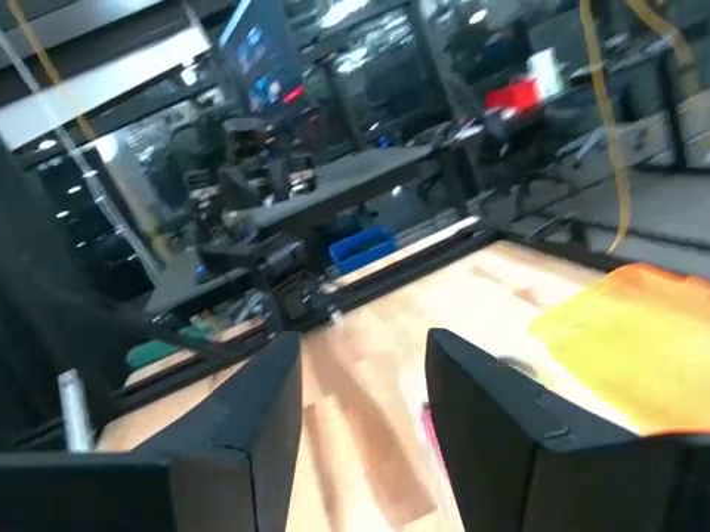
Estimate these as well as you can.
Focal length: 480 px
Could you estimate how far the point at (x=52, y=53) is from the camera (feet)? No need to be exact. Reply in plain English.

It's about 10 ft away.

Now find how far the point at (x=52, y=53) is from the point at (x=497, y=49). Use feet. No need to be exact. Reply in plain English.

Looks like 10 ft.

Estimate, in the real 3D scene, the distance from the point at (x=271, y=430) to the point at (x=400, y=243). Use feet. No need to be exact. Reply in plain English.

Around 11 ft, point to point.

Is the point at (x=630, y=308) at less than 0.96 ft from the camera?

nope

Need to know if the point at (x=18, y=379) is further from the camera than the point at (x=400, y=243).

nope

Depth ordering question: the point at (x=271, y=430) in front of the point at (x=11, y=117) relative to the camera?

yep

Please determine how far apart the point at (x=11, y=117) and the point at (x=18, y=379) are. Use feet. No need to be exact. Reply in plain English.

Approximately 6 ft.

Guess how far the point at (x=497, y=49) is from the lens. Use feet. No need to be exact. Reply in plain English.

The camera is 12 ft from the point at (x=497, y=49).

